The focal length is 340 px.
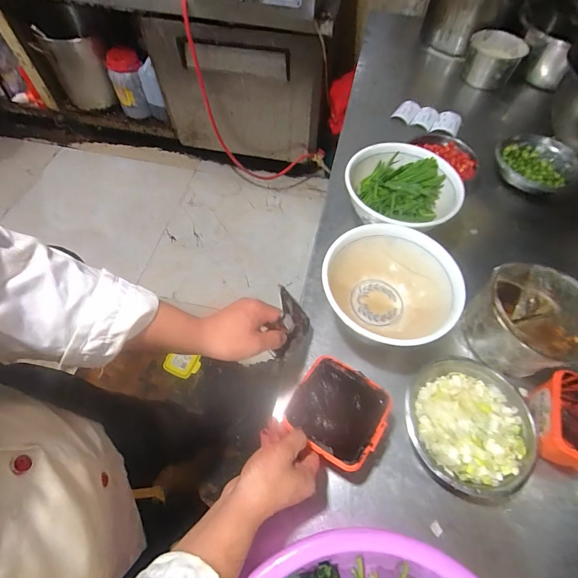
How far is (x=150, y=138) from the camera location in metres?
1.91

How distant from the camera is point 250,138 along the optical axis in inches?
65.97

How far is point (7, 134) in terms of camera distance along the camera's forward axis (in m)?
1.97

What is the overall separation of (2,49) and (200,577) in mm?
2489

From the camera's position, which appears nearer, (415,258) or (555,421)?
(555,421)

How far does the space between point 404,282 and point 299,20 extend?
109.5 cm

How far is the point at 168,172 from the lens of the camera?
188.9cm

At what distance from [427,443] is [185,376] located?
1034 millimetres

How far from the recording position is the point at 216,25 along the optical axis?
4.097ft

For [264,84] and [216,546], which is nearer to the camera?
[216,546]

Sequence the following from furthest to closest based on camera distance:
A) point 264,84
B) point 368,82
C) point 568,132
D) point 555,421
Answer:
point 264,84, point 368,82, point 568,132, point 555,421

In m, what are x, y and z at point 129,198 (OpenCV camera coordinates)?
(-0.855, -0.484, 1.840)

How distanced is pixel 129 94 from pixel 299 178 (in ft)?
3.02

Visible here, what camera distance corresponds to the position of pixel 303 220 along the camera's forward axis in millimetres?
1798

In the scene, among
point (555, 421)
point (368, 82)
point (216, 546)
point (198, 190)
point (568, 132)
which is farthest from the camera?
point (198, 190)

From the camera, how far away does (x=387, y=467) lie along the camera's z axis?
49.5 cm

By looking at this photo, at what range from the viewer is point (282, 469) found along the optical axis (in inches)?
14.26

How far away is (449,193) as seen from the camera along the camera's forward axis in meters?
0.65

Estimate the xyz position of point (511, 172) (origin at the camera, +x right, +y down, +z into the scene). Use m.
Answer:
(0.475, -0.248, 0.734)

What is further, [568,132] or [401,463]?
[568,132]

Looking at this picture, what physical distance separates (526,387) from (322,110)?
1448mm

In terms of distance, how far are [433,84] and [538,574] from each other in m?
1.11

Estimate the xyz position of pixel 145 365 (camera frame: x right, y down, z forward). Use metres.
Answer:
(-0.546, 0.291, 1.313)
